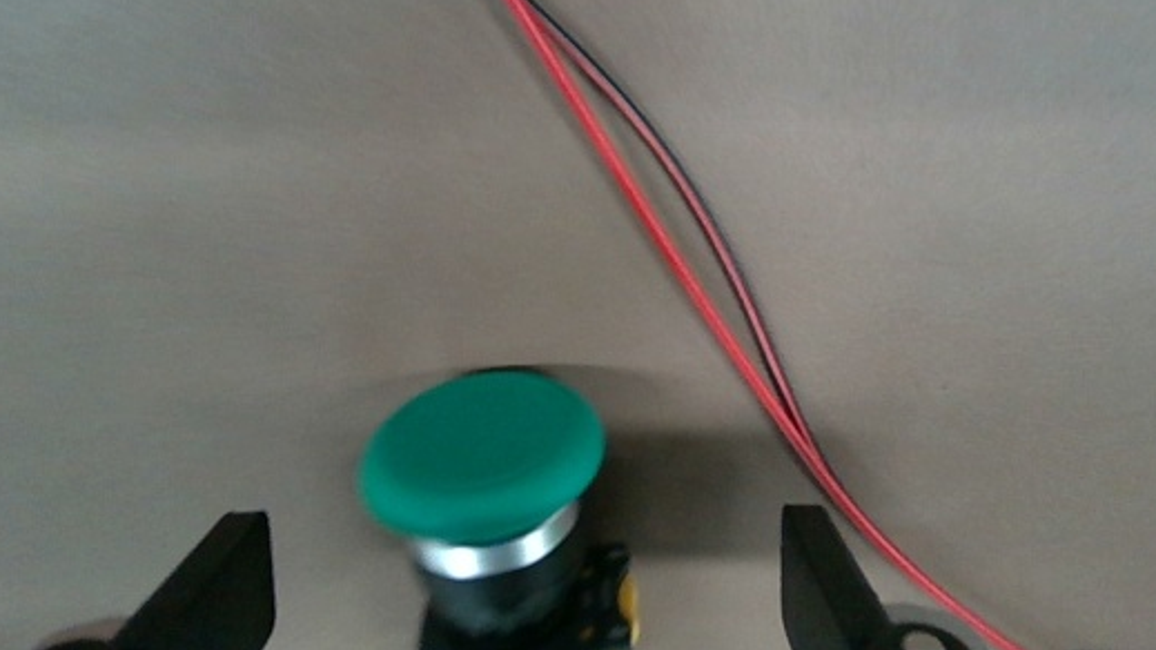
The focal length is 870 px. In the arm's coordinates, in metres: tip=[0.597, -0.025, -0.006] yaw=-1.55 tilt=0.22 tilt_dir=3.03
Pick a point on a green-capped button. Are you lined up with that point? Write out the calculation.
Green-capped button: at (486, 457)
Where the gripper would land: (531, 527)
Error right in the image ≈ -0.004 m
Error up in the image ≈ 0.029 m
Image right, in the arm's axes = (cos(yaw), sin(yaw)) = (cos(-1.55), sin(-1.55)) = (0.021, -1.000)
Image up, in the arm's axes = (-sin(yaw), cos(yaw)) = (1.000, 0.021)
Move = error right × image right + error up × image up = -0.004 × (0.021, -1.000) + 0.029 × (1.000, 0.021) = (0.029, 0.005) m
Target = tip + move = (0.597, -0.025) + (0.029, 0.005) = (0.626, -0.020) m
Length of the move = √(0.029² + 0.005²) = 0.029 m
Lined up (within 0.02 m)? 0.029 ≥ 0.02, so no
